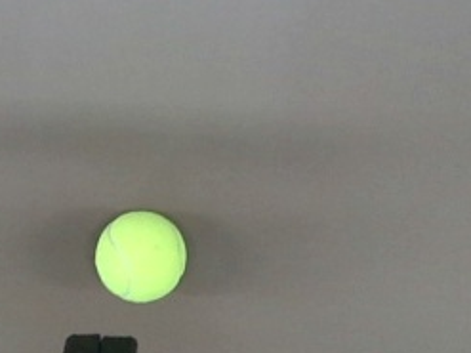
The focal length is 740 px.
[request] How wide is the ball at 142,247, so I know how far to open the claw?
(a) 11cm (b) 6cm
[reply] b
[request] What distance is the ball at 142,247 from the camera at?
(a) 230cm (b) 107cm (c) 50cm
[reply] c
